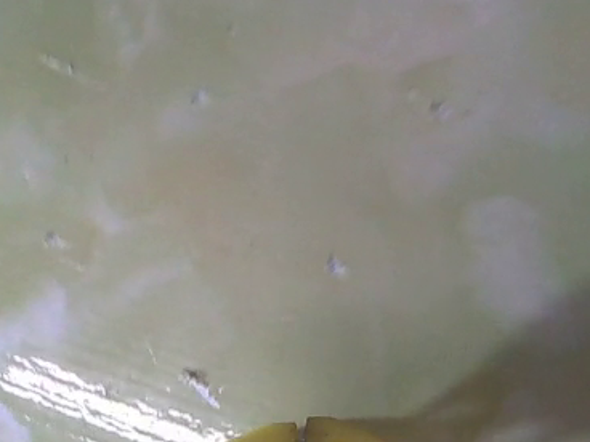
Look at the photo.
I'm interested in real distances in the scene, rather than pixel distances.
Q: How far from the point at [180, 279] is the point at [476, 282]?
A: 2.0 in or so.
Q: camera to the point at [266, 58] distance pls
A: About 4.4 in.
Q: Could you estimate how far the point at [476, 282] is from the camera?
A: 4.0 in, roughly.
Q: I'd like the distance from the camera to the point at [180, 279].
A: 4.4 in.
Q: For this image, determine the depth of the point at [246, 229].
A: Looks like 4.3 in.
Q: What depth does the camera see the point at [440, 13] at?
A: Maybe 4.1 in.
Q: how far between the point at [513, 418] and the point at [246, 229]
A: It comes to 2.1 in.
Q: Camera-to-point at [513, 418] range?
A: 3.9 in, roughly.
